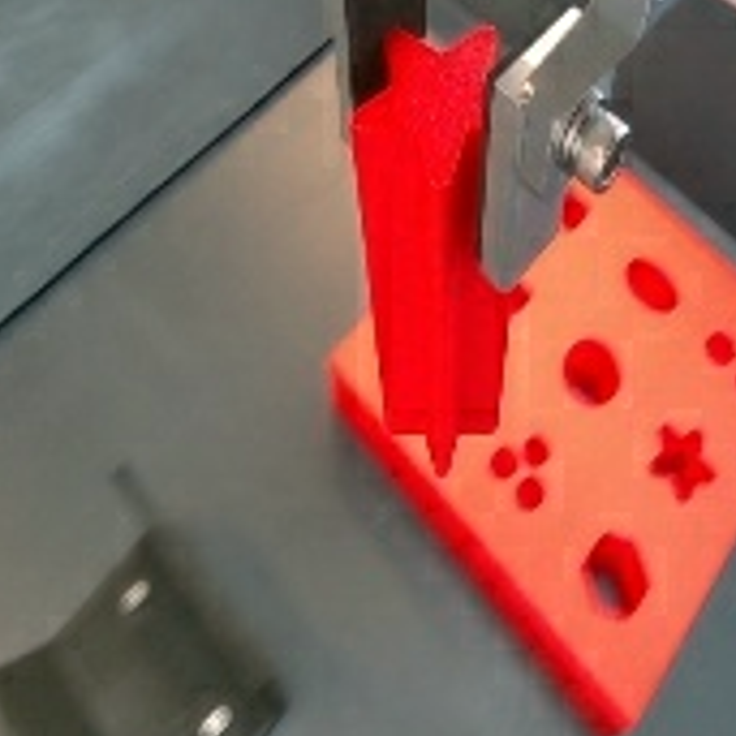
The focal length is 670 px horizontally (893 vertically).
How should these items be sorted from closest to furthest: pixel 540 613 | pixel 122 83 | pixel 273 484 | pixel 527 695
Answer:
pixel 540 613 < pixel 527 695 < pixel 273 484 < pixel 122 83

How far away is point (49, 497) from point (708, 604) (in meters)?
0.420

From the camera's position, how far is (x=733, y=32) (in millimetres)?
430

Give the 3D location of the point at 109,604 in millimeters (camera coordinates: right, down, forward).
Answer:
(-152, 105, 416)

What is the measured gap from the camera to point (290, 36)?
570 millimetres

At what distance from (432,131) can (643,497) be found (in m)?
0.310

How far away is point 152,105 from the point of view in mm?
522

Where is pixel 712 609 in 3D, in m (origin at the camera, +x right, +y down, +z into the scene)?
(0.214, 0.113, 0.410)

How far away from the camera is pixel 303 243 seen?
1.684ft

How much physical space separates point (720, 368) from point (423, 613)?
0.722 feet

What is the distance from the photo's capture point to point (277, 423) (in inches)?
18.20

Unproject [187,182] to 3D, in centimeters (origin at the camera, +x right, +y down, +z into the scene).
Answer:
(-14.3, -11.1, 53.7)

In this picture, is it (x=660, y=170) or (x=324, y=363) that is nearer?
(x=324, y=363)

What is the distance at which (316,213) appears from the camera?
0.524 m

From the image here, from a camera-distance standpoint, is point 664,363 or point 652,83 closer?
point 664,363

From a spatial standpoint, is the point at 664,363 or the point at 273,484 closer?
the point at 664,363

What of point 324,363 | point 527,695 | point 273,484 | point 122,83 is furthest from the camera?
point 122,83

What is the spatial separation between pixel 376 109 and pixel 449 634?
0.322 m

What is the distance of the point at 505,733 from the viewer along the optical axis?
15.39 inches

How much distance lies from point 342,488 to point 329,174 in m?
0.198

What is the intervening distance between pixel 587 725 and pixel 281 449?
22.6 cm

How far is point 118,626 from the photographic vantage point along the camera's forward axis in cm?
41.2

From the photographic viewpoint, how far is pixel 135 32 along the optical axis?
511mm
